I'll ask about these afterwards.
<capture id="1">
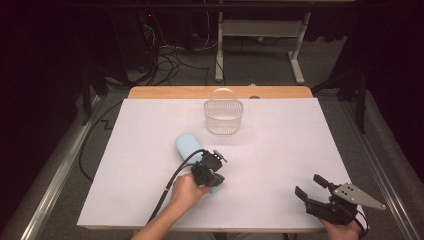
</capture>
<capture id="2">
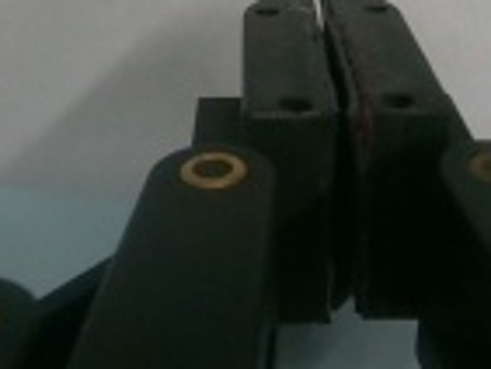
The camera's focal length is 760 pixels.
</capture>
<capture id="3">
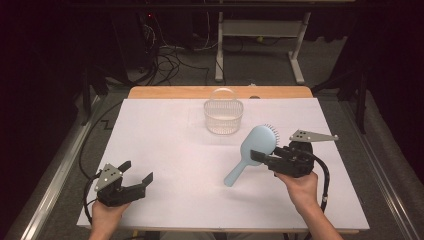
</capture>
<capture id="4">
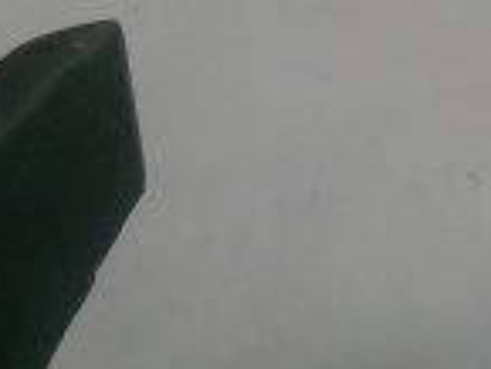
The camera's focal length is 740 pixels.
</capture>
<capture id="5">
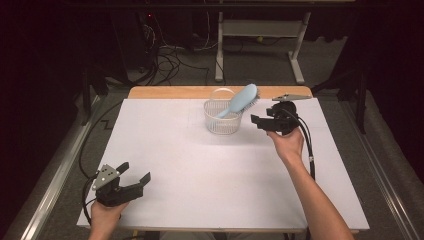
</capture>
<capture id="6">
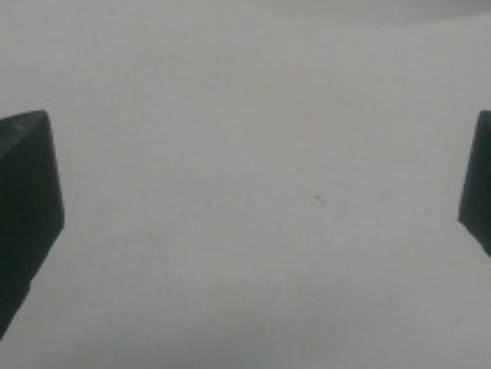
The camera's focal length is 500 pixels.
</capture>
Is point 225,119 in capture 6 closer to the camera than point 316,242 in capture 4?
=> Nope
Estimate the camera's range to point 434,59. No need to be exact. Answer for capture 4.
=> 221 mm
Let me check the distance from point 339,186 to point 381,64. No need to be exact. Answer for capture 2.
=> 15 mm
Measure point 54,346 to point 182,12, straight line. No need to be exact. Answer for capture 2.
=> 65 mm
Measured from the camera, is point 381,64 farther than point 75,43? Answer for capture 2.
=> Nope
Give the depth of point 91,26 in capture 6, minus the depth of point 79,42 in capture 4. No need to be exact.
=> 160 mm
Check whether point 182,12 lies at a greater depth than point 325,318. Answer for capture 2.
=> Yep
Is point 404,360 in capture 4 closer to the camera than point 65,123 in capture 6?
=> Yep
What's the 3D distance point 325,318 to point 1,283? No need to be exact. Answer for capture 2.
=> 37 mm
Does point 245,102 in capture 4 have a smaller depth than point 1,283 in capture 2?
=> Nope
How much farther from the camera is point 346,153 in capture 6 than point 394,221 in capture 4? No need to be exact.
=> 28 mm
